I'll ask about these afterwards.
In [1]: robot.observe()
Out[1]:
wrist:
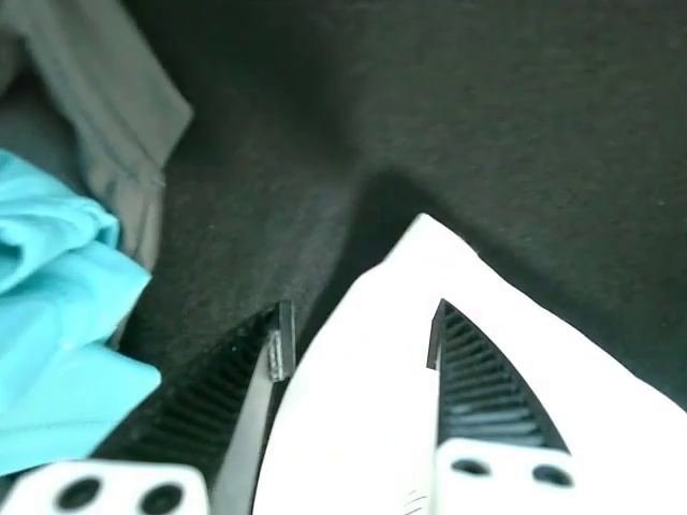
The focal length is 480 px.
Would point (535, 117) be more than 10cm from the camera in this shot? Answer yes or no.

Yes

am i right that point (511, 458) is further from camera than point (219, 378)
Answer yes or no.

No

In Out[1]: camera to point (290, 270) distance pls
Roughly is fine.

About 19cm

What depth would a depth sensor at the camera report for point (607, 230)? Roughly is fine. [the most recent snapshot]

About 18cm

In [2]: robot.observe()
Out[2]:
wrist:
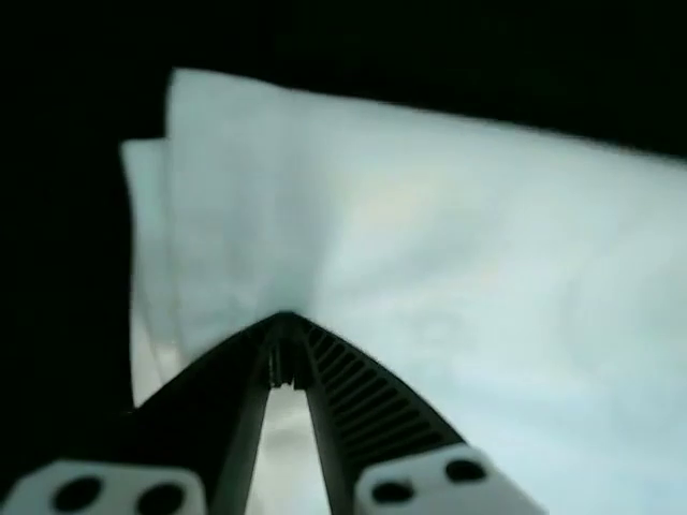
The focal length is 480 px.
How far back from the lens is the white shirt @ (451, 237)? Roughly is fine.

About 16cm

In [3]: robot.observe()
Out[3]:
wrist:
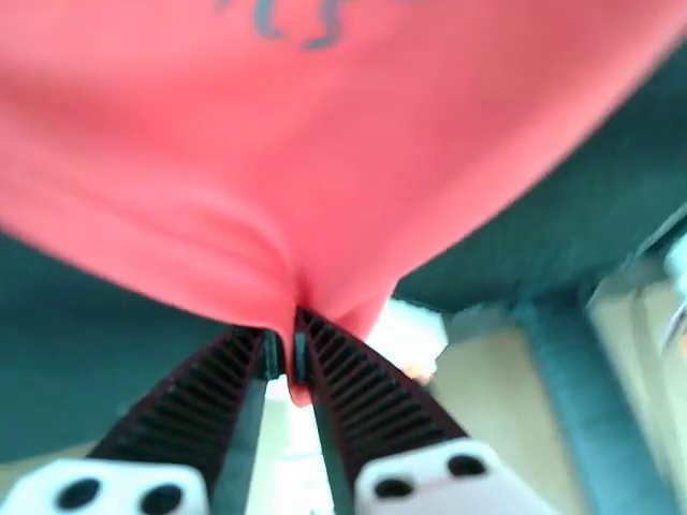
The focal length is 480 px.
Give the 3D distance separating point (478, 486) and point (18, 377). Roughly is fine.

About 23cm

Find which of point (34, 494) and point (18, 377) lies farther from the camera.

Point (18, 377)

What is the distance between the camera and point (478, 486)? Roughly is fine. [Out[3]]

About 7cm

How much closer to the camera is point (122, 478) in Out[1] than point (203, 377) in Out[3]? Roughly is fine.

3cm

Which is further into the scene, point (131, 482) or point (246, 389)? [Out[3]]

Point (246, 389)

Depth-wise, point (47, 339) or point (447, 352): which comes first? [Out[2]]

Point (47, 339)

